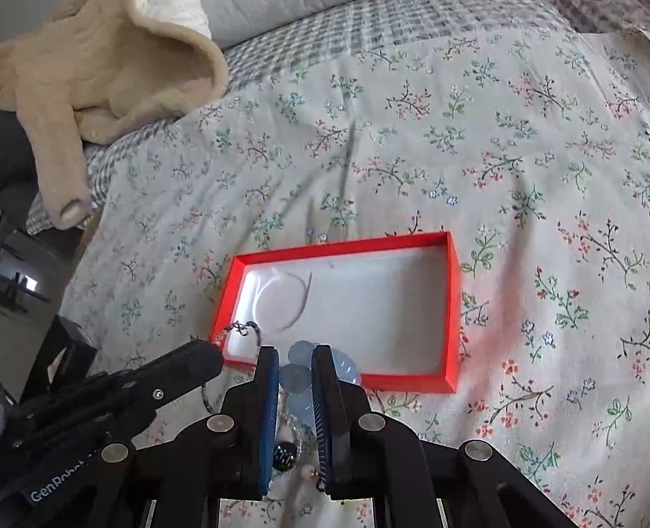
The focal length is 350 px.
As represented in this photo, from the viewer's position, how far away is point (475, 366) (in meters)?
0.215

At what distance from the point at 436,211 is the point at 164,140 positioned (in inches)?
19.16

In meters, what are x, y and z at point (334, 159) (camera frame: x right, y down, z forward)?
(0.012, -0.119, 0.387)

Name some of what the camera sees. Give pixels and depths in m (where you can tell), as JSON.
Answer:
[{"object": "bedspread", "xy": [576, 186], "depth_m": 0.233}, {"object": "pale blue bead bracelet", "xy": [297, 381]}, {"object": "beige fleece jacket", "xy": [91, 58], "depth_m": 0.683}]

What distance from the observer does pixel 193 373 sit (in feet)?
0.480

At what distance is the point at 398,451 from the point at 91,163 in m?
1.036

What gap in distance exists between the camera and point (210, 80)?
49.3 cm

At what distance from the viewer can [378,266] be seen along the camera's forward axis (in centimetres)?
23.9

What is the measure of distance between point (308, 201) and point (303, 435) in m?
0.225

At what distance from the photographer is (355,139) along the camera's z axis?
37.9cm

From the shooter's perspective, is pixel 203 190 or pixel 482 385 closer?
pixel 482 385

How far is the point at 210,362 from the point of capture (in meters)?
0.155

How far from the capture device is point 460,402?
20.7cm

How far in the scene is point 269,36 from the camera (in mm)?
608

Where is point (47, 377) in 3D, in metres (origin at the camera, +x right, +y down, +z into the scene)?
(-0.421, 0.174, 0.384)

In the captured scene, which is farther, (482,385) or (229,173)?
(229,173)

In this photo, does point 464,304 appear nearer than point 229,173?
Yes

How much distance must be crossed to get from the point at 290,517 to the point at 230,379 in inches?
5.31
